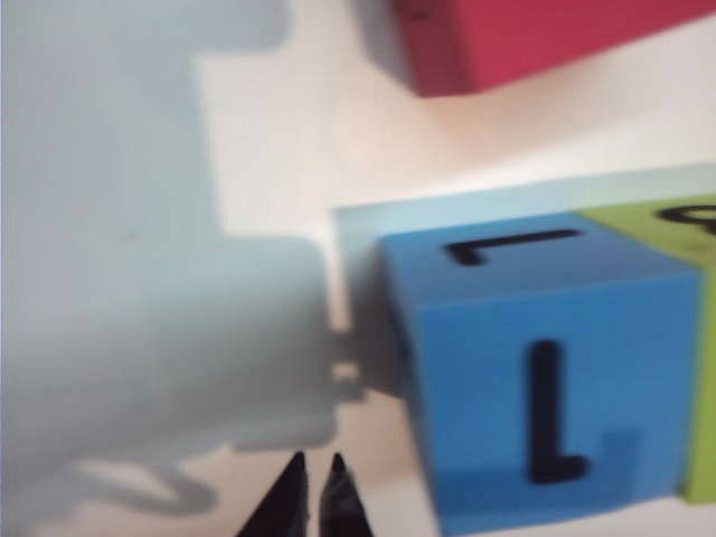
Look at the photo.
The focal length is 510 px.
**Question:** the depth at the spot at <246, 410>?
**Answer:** The spot at <246, 410> sits about 145 mm away.

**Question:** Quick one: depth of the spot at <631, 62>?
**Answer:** It's 125 mm away.

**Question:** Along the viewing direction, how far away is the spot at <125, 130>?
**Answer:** I'd estimate 119 mm.

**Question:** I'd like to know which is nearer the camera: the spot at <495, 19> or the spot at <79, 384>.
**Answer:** The spot at <495, 19> is the nearer one.

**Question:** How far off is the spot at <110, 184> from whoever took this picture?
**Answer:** It's roughly 122 mm from the lens.

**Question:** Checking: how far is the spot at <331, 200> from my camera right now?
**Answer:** Somewhere near 128 mm.

